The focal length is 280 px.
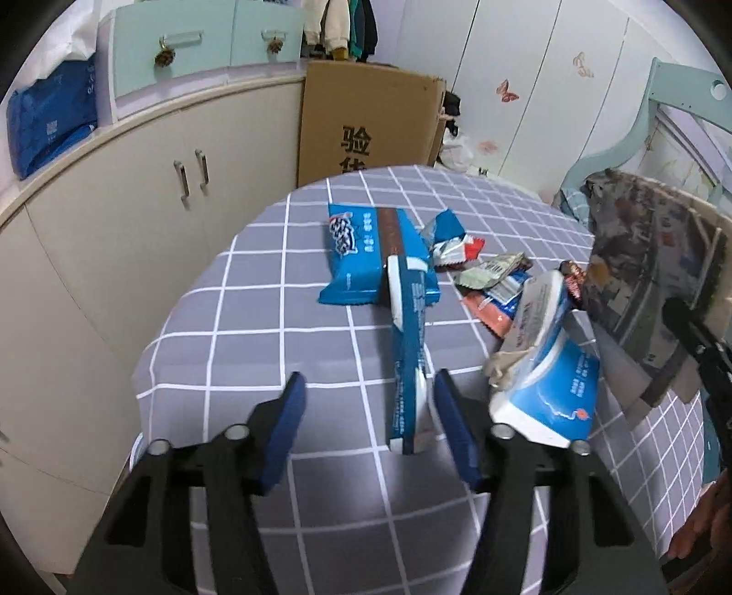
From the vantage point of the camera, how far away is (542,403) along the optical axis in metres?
0.12

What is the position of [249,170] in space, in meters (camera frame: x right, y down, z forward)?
(-0.358, -0.407, 0.721)

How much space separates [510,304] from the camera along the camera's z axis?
0.585 ft

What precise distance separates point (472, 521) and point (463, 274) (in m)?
0.16

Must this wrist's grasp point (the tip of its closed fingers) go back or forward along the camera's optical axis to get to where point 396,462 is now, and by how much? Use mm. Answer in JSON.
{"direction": "back", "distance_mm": 20}

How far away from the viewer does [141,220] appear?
42.5 cm

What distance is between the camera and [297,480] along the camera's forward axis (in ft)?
0.32

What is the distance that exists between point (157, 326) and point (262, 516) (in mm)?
703

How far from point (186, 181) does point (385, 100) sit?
623 mm

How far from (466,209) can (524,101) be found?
1.40 m

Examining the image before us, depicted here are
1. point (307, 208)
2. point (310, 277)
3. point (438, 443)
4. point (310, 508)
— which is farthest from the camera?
point (307, 208)

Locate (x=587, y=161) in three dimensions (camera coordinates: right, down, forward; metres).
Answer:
(1.222, -0.808, 1.054)

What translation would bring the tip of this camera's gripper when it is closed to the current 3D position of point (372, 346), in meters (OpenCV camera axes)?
(0.002, -0.013, 0.019)

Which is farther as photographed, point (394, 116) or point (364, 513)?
point (394, 116)

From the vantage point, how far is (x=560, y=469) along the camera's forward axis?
5.7 cm

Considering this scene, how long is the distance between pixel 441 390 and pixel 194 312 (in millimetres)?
140

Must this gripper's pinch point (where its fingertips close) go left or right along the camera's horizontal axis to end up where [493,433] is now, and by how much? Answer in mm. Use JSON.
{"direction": "right", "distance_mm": 37}

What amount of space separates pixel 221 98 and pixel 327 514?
2.550 ft

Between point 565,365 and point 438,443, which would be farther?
point 565,365

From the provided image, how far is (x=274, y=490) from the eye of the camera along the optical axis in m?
0.09

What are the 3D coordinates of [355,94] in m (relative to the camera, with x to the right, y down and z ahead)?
(-0.041, -0.673, 0.708)

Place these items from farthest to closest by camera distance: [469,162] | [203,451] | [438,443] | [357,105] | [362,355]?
[469,162], [357,105], [362,355], [438,443], [203,451]

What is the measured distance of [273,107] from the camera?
67.0 centimetres

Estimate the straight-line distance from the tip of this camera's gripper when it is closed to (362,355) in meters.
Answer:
0.02

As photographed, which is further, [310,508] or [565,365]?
[565,365]

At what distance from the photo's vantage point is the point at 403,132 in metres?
0.77

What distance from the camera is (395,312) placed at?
0.448 feet
